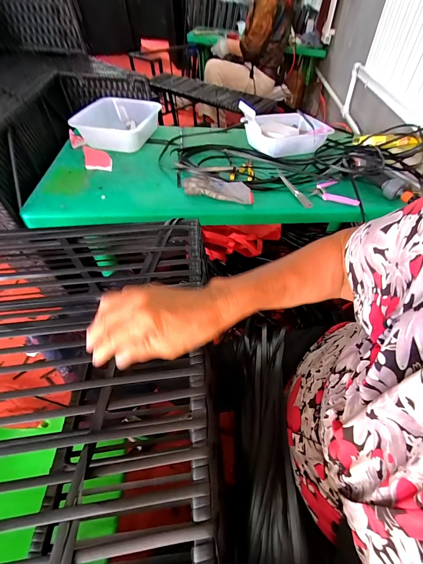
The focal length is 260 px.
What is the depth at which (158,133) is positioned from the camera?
3.334 feet

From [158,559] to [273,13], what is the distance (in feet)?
7.90

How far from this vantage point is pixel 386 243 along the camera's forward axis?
0.23m

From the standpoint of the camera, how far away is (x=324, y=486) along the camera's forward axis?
270 mm

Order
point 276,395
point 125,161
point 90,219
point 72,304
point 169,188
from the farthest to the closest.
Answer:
point 125,161
point 169,188
point 90,219
point 72,304
point 276,395

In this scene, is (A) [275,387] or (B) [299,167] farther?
(B) [299,167]

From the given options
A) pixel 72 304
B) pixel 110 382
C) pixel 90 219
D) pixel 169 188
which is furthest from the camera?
pixel 169 188

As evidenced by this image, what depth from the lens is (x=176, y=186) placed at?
76.2 cm

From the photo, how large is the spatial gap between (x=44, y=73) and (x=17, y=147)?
0.38m

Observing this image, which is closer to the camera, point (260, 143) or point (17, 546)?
point (17, 546)

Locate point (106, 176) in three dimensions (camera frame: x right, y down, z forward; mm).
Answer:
(-272, -273, 807)

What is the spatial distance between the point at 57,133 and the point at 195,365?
985 mm

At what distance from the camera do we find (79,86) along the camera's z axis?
1036mm

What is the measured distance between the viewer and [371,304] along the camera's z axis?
0.847 feet

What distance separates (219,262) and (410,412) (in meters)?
1.01

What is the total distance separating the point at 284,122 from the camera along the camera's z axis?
3.213 ft

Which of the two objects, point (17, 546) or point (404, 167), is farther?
point (404, 167)

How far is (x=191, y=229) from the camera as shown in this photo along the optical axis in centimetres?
46.9

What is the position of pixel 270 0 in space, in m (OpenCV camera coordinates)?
(0.356, -1.496, 1.582)

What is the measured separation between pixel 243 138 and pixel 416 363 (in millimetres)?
970

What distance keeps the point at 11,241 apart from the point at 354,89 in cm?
183.5

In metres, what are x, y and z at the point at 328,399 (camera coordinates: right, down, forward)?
(0.149, 0.149, 0.280)

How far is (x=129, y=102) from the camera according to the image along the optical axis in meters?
1.04
